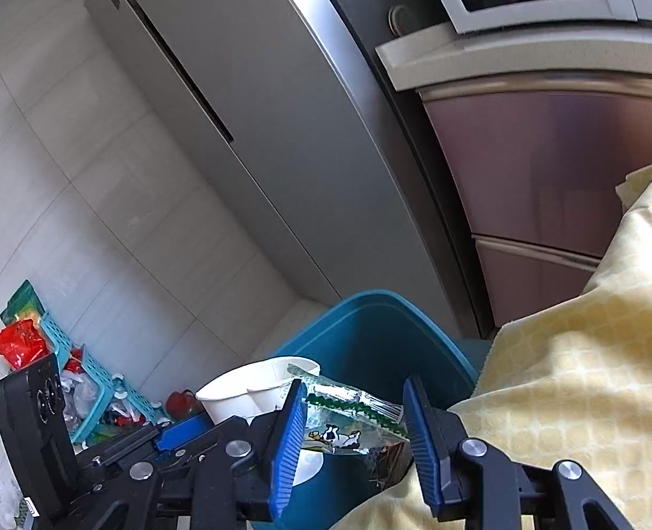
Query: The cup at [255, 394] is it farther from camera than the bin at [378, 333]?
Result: nope
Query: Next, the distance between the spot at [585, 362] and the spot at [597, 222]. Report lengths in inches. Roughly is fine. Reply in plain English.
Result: Taking depth into account, the spot at [585, 362] and the spot at [597, 222] are 17 inches apart.
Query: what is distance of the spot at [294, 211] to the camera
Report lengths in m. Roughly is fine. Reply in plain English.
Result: In this image, the depth of the spot at [294, 211] is roughly 0.93 metres.
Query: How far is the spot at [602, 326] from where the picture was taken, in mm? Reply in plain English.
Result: The z-distance from the camera to the spot at [602, 326] is 110 millimetres.
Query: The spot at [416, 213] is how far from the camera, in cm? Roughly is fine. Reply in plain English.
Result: From the lens, the spot at [416, 213] is about 61 centimetres away.
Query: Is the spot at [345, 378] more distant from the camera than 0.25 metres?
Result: yep
